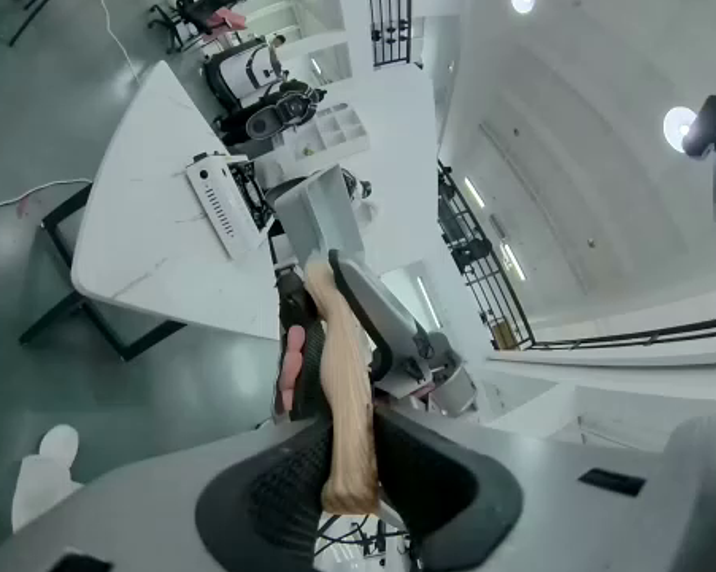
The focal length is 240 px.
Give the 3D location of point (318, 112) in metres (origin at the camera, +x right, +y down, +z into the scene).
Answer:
(-0.644, -2.824, 3.372)

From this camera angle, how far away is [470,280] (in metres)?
4.38

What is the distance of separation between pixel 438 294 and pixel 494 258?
139.8 cm

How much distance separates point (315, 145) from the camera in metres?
3.23

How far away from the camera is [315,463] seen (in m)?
0.08

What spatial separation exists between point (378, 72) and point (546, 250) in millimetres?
5248

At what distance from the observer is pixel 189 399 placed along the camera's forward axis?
117.7 cm

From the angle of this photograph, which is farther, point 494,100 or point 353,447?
point 494,100

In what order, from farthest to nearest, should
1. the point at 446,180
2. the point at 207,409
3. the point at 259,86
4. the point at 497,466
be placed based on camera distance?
the point at 446,180 → the point at 259,86 → the point at 207,409 → the point at 497,466

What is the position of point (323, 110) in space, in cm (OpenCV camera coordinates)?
(-56.9, -285.8, 337.8)

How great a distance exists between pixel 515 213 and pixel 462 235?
85.20 inches

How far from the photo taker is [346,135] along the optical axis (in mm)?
3228

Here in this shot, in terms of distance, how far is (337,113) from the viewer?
3.32m

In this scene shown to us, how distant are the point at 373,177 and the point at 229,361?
9.160ft

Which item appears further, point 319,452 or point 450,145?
point 450,145

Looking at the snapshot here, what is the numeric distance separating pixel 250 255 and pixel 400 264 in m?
2.41

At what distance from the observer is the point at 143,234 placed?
323mm

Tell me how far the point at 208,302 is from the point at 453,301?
423.5 cm

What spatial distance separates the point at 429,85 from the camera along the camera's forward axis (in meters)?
3.52

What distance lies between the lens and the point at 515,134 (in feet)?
14.35

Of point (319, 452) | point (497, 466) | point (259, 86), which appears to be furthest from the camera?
point (259, 86)

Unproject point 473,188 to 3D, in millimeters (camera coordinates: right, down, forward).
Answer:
(3296, -2792, 6176)

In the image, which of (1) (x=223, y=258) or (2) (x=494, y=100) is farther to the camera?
(2) (x=494, y=100)
